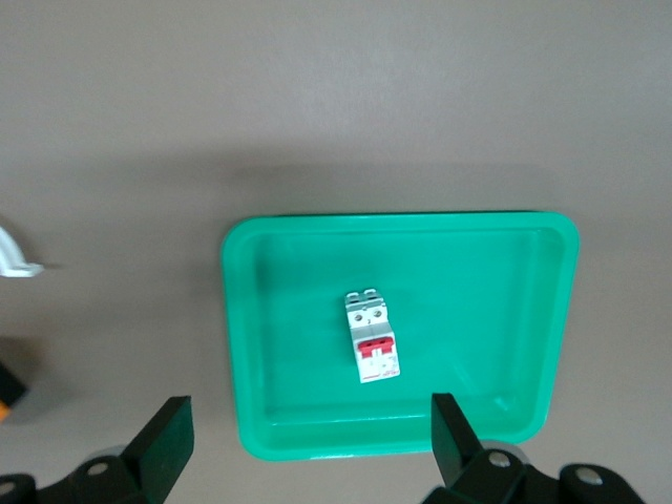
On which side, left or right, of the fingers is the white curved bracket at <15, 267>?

Left.

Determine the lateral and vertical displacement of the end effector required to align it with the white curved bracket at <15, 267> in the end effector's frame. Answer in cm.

27.4cm left, then 2.5cm up.

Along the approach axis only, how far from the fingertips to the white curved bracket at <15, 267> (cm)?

20.0cm.

